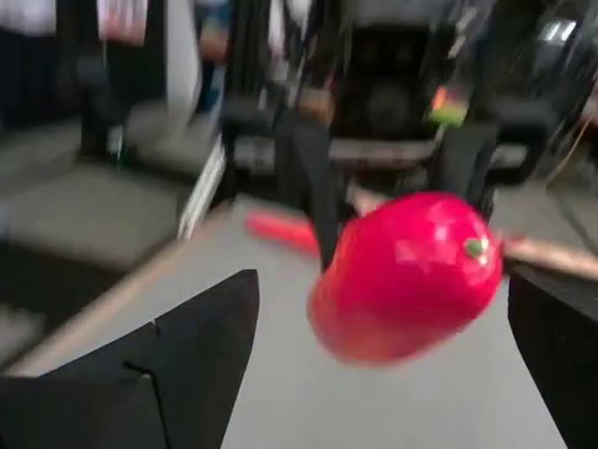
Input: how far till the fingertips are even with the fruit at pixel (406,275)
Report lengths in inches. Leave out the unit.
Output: 0.7
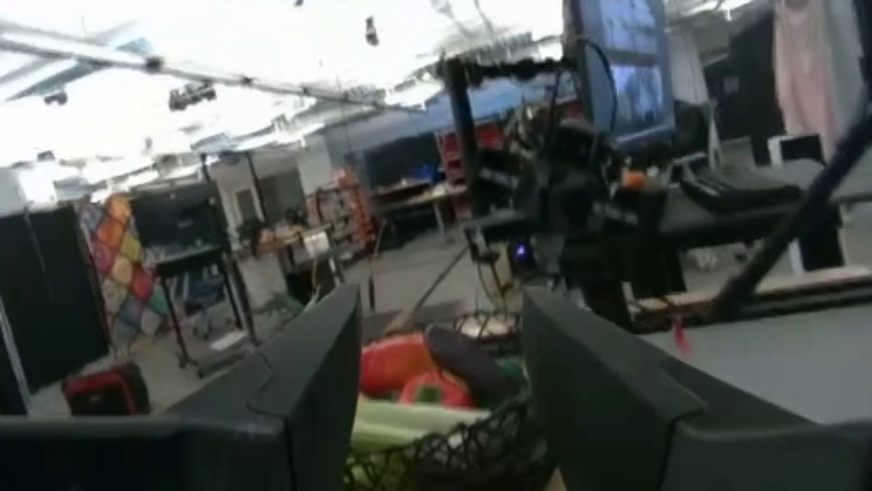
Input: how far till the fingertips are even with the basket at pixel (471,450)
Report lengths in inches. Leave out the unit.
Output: 8.7
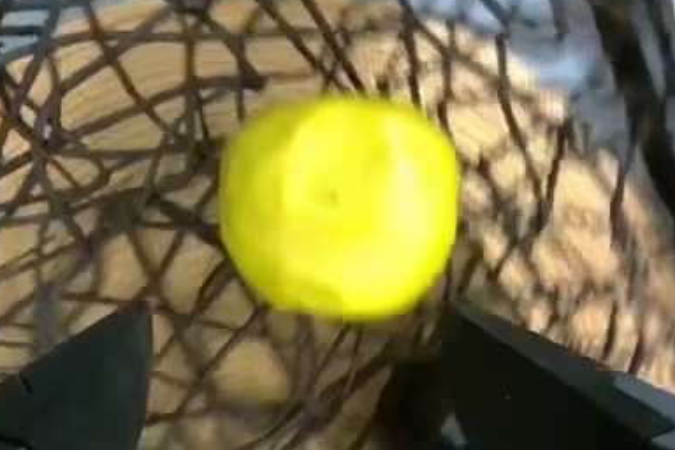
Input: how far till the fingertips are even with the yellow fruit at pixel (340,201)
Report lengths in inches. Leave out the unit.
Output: 1.9
